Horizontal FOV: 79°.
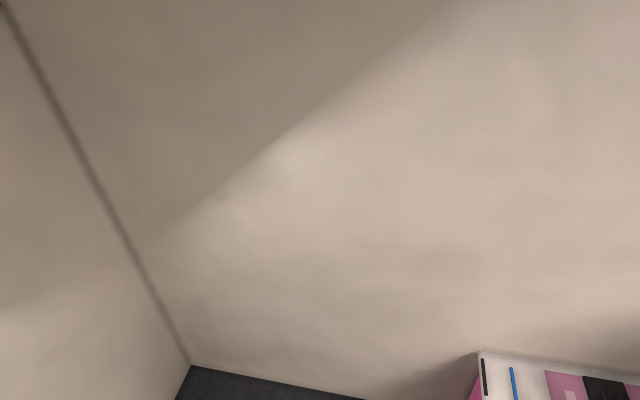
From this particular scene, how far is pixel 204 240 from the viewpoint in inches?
68.51

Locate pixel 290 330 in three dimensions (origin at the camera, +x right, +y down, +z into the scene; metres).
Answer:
(-0.158, 0.698, 2.074)

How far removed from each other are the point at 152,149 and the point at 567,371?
1.991 m

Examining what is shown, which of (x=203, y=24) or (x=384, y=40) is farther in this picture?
(x=203, y=24)

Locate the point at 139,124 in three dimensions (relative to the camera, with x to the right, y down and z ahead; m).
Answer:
(-0.649, -0.271, 1.394)

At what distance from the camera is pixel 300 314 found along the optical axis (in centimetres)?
195.5

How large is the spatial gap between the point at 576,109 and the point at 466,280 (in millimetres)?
763

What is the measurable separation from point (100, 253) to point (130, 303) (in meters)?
0.368

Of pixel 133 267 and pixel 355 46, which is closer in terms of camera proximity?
pixel 355 46

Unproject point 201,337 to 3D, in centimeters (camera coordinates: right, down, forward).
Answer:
(-71.7, 83.3, 234.8)

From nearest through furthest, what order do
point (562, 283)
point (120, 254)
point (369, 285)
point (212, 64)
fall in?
1. point (212, 64)
2. point (562, 283)
3. point (369, 285)
4. point (120, 254)

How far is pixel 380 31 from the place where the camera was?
1018 mm

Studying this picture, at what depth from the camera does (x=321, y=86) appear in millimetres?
1151

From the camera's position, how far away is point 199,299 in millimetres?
2072

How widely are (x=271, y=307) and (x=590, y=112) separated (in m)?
1.557

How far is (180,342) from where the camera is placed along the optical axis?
96.61 inches

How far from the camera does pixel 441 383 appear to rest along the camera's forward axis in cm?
208.8

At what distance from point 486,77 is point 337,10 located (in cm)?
43.3

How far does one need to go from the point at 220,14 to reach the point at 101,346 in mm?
1558

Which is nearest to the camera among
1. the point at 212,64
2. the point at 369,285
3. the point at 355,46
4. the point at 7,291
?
the point at 355,46

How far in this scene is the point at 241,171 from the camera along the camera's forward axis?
1.432 meters

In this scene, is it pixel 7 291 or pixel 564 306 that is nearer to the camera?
pixel 7 291

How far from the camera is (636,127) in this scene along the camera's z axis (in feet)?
3.391
